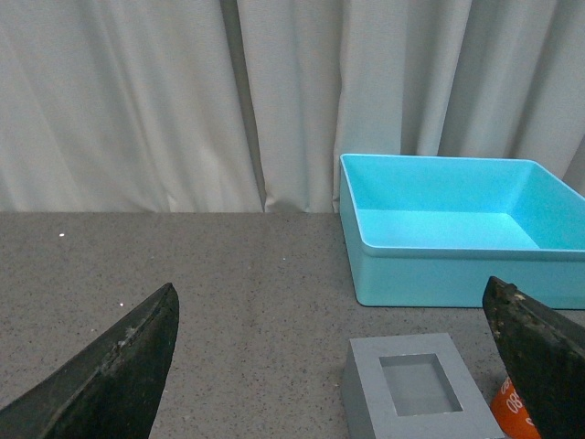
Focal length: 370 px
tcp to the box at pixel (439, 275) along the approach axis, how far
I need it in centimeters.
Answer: 24.5cm
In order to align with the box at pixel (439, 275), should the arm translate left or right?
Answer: Right
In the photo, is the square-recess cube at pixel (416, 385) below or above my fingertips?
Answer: Below
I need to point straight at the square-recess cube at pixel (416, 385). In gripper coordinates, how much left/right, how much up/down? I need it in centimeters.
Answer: Right by 9.1cm / down by 19.2cm
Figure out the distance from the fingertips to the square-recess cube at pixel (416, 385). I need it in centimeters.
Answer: 23.9cm
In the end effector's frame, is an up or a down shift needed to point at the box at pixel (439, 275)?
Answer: Down
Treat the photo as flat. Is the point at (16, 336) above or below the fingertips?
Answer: Below
